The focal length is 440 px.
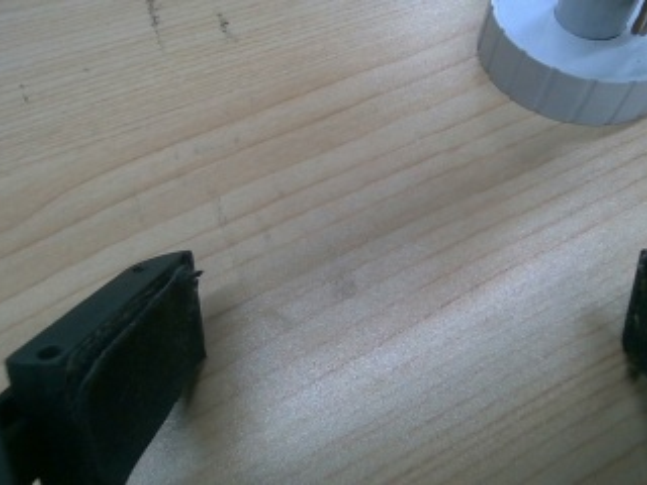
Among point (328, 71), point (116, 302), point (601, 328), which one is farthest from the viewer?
point (328, 71)

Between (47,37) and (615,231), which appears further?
(47,37)

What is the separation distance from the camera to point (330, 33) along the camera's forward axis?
5.52 inches

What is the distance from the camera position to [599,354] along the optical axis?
0.291ft

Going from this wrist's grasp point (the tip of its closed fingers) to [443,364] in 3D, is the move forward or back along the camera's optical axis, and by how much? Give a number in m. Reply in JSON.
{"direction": "back", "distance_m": 0.020}

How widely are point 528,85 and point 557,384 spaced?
79 mm

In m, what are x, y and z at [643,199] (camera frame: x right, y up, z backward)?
(0.082, 0.011, -0.104)

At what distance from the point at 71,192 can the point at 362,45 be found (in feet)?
0.307

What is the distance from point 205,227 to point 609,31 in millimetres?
119

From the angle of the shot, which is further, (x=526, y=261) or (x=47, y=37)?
(x=47, y=37)

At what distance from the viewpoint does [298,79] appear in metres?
0.132

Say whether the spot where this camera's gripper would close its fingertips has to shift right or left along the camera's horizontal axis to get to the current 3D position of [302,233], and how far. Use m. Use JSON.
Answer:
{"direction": "left", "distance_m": 0.026}

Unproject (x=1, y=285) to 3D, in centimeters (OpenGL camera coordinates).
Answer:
(-7.5, -1.0, -10.9)

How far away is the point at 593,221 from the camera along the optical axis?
0.338ft

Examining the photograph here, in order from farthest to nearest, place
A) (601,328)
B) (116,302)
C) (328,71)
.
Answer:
(328,71), (601,328), (116,302)

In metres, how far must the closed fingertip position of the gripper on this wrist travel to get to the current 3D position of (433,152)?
0.032

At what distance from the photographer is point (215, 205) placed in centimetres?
11.4

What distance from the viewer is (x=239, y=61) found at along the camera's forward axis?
0.451ft

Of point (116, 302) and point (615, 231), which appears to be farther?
point (615, 231)

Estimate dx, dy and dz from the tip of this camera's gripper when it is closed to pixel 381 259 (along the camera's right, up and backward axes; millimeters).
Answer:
(-7, 2, 8)

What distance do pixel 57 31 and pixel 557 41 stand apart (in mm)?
155

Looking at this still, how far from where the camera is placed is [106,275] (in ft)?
0.354

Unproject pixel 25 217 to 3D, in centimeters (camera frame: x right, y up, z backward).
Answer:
(-7.5, 0.6, -11.7)

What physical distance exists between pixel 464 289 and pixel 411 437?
3.4 centimetres

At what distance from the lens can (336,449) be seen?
8.6 centimetres

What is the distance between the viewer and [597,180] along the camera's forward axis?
0.354 feet

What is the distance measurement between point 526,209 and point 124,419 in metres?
0.096
